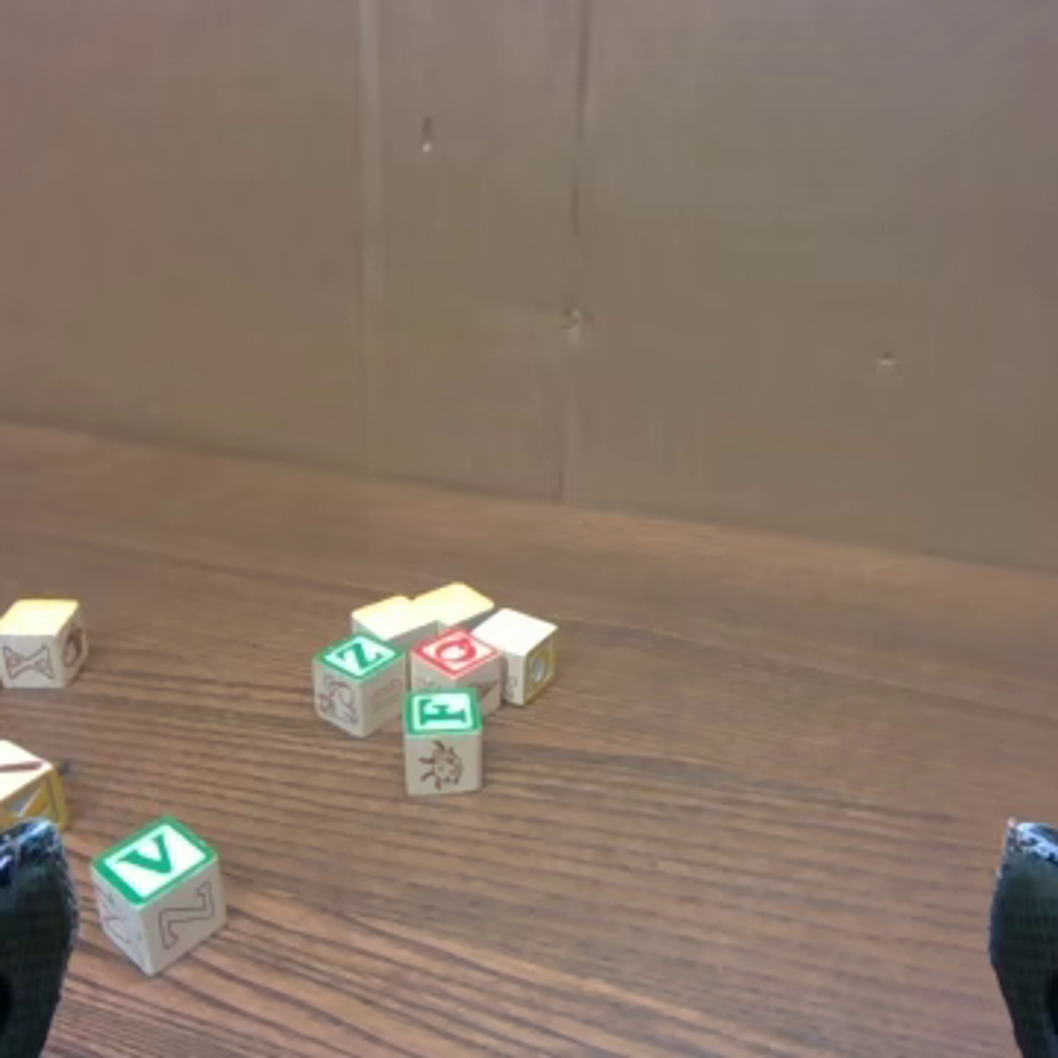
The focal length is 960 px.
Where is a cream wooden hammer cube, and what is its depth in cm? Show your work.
Position in the image: (160, 868)
Endpoints: (105, 931), (212, 854)
Apparent size = √((212 − 105)² + (931 − 854)²) = 132 px
Physical size ≈ 4.1 cm
Depth = focal length × physical size / apparent size = 960 × 4.1 / 132 = 29.8 cm
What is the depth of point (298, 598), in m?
0.53
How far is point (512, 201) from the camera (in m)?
0.59
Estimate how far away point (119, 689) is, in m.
0.44
